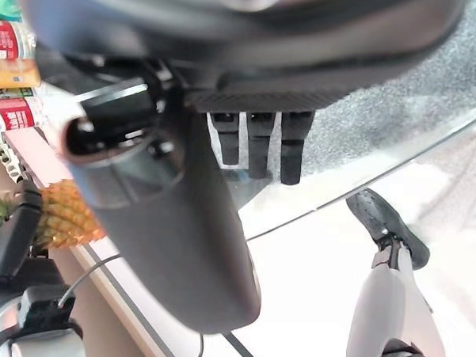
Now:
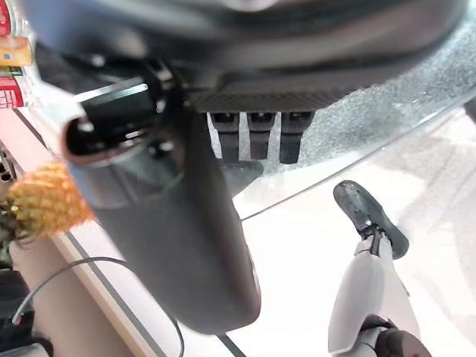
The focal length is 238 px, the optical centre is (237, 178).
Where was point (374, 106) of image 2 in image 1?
[385, 109]
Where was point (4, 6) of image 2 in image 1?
[11, 31]
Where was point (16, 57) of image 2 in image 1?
[25, 78]
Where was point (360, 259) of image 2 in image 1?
[379, 273]
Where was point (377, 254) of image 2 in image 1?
[396, 267]
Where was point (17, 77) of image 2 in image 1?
[27, 98]
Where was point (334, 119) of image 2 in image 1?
[344, 124]
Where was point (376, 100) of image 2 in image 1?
[387, 102]
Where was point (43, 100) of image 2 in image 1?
[53, 119]
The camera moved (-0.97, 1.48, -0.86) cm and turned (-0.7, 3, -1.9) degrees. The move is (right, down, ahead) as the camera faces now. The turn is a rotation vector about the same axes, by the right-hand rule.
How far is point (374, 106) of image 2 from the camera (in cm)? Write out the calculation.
In image 1: (385, 109)
Lens distortion: small
With the camera's turn undone = (385, 109) rotated by (0.7, -3, 1.9) degrees = (371, 113)
Shift in y = 113 − 106 = 7 px, too small to triangulate
Depth ≈ 43.6 cm
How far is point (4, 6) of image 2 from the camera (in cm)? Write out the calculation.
In image 1: (11, 31)
Lens distortion: too large to triangulate
Depth ≈ 36.1 cm
